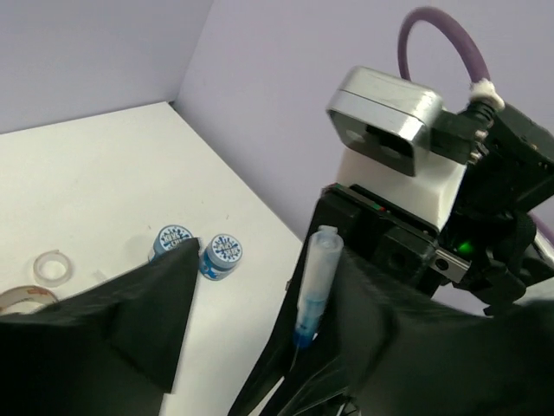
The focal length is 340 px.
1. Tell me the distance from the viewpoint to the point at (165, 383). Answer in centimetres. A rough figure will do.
It's roughly 11 centimetres from the lens.
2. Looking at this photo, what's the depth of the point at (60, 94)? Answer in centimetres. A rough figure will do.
It's about 65 centimetres away.
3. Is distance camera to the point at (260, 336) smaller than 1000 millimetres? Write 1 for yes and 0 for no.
1
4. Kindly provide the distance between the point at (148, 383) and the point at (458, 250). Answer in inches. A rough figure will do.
10 inches
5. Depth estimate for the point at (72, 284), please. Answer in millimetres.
525 millimetres, roughly.
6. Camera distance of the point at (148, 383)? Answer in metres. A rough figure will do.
0.09 metres, roughly.
